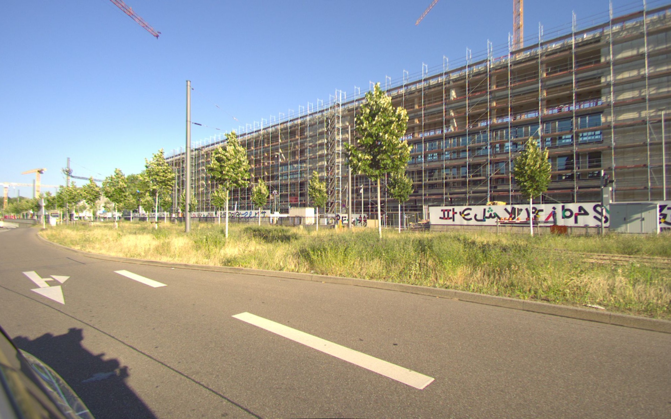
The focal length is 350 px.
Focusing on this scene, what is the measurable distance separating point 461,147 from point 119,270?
4205cm

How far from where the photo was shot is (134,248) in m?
13.4

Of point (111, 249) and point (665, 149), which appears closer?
point (111, 249)

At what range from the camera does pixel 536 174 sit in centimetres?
2074

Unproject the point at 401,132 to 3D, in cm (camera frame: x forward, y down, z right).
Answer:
(1058, -223, 216)

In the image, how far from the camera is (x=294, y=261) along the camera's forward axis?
8.93 meters

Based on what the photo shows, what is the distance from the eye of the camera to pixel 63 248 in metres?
14.7

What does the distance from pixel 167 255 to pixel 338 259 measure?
19.3ft

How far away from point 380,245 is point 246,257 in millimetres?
3637

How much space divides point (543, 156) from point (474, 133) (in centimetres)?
2509

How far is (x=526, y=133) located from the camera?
131 feet

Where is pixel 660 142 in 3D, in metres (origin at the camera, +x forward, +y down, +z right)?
(31.53, -5.75, 29.87)

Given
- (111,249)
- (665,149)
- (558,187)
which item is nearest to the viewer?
(111,249)

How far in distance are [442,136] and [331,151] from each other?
23860mm

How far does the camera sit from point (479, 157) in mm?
44032

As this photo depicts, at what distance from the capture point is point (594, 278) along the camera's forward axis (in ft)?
21.1

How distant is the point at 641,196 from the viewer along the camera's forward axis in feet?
109

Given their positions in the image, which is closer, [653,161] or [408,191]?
[408,191]

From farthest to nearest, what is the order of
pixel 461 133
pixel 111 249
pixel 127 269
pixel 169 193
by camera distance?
pixel 461 133, pixel 169 193, pixel 111 249, pixel 127 269

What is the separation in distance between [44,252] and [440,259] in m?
15.3

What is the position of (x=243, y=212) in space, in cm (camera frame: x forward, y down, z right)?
(6957, 81, -1734)

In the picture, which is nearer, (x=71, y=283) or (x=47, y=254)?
(x=71, y=283)

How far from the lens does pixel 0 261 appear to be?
38.8 feet
